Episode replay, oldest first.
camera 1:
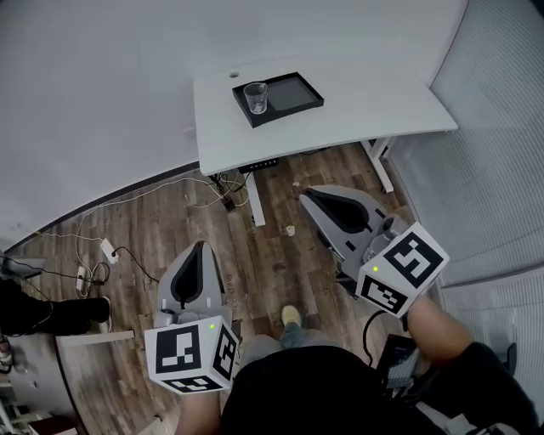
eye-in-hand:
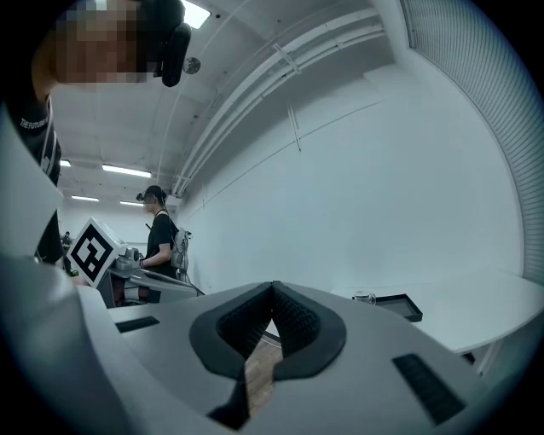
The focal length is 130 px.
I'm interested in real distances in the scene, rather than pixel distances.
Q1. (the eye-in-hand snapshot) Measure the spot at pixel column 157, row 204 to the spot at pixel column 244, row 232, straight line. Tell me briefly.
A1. 102 cm

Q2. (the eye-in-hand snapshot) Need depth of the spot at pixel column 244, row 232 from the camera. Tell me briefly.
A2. It's 163 cm away.

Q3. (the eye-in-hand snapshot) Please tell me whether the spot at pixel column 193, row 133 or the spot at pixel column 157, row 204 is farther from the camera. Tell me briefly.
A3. I think the spot at pixel column 193, row 133.

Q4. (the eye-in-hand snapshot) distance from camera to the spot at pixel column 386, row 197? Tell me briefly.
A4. Roughly 68 cm.

